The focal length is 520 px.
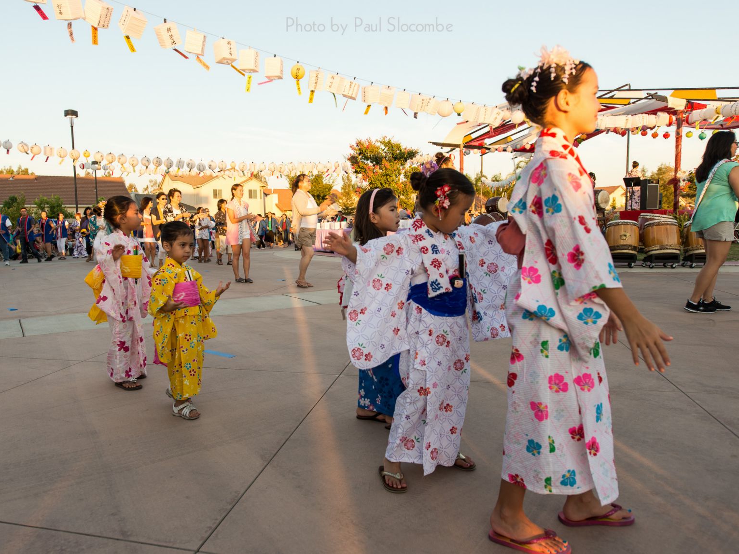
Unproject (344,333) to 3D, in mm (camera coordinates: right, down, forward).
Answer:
(-242, 558, 5121)

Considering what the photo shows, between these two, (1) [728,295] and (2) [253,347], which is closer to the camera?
(2) [253,347]

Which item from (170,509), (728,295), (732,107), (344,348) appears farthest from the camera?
(732,107)

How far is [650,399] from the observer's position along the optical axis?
318cm

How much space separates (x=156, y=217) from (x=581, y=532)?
33.4 feet

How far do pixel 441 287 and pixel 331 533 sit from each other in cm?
108

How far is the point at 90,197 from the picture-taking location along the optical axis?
5522 centimetres

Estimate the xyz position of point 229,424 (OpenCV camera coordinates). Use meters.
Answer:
(-0.80, 0.84, 2.97)

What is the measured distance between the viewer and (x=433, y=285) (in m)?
2.29

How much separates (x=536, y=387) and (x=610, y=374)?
7.32 ft

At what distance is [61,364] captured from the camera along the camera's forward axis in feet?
13.6

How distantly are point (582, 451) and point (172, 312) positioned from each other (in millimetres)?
2352

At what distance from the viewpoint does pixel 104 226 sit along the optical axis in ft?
42.9

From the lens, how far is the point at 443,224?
231 centimetres

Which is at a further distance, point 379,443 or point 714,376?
point 714,376

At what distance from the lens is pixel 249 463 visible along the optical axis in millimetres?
2512

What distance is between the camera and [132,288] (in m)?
3.75

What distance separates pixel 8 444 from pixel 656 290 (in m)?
7.17

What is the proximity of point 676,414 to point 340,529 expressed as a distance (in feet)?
6.84

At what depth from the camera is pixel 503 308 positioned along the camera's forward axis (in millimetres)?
2264

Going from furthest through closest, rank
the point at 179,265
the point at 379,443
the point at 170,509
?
1. the point at 179,265
2. the point at 379,443
3. the point at 170,509

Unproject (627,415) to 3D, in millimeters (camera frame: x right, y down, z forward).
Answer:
(1465, 785, 2957)

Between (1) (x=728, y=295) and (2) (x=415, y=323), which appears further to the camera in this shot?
(1) (x=728, y=295)
